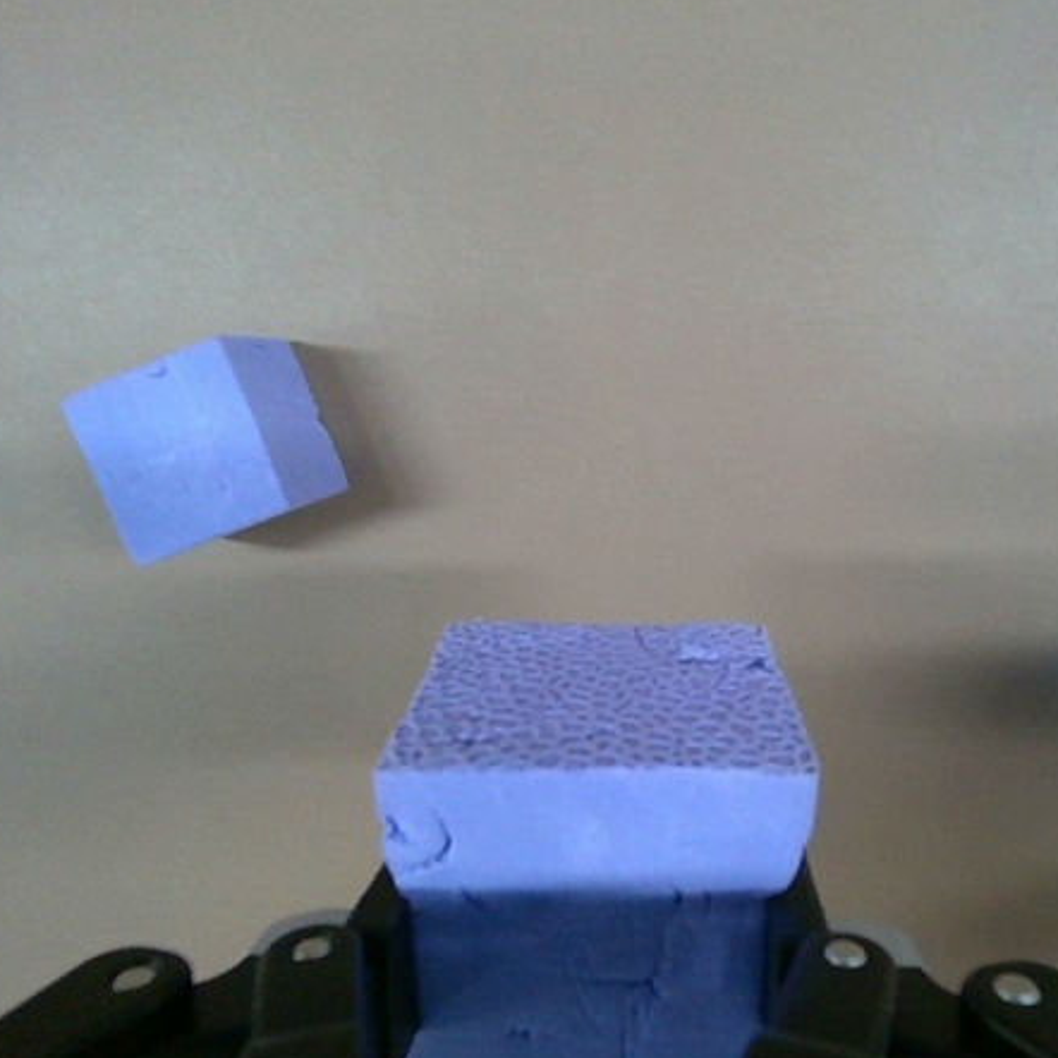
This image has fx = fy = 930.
<question>In the real world, how wide is the purple block located at (204,441) in centimeters? A rough figure will do. Spell it out.</question>
<answer>eight centimetres</answer>
